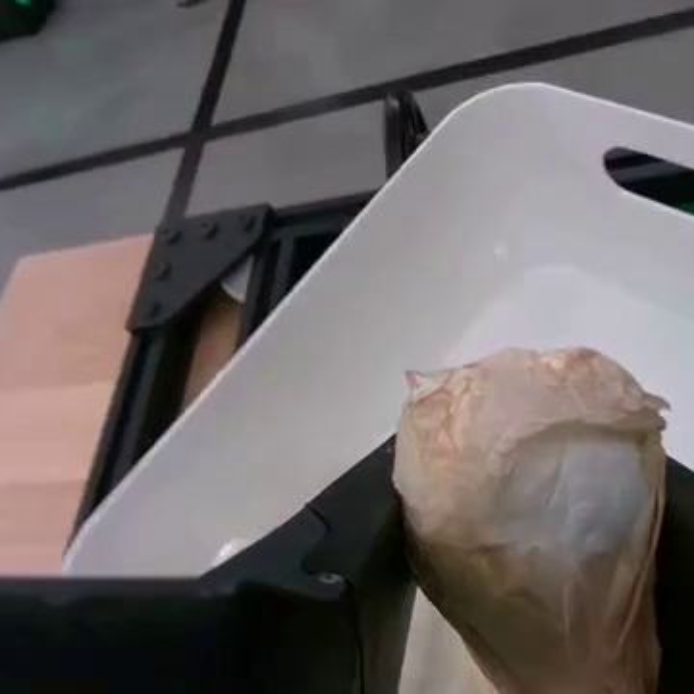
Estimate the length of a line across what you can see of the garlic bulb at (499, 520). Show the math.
Physical size ≈ 3.1 cm
Endpoints: (405, 520), (662, 520)
Apparent size = 662 - 405 = 257 px
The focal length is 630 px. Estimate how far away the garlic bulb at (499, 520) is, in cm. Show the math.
Distance = focal length × physical size / apparent size = 630 × 3.1 / 257 = 7.6 cm
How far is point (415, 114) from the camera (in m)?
0.280
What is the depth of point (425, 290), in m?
0.217
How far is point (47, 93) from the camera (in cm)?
218.2
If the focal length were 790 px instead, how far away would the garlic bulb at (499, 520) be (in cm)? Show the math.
Distance = focal length × physical size / apparent size = 790 × 3.1 / 257 = 9.5 cm
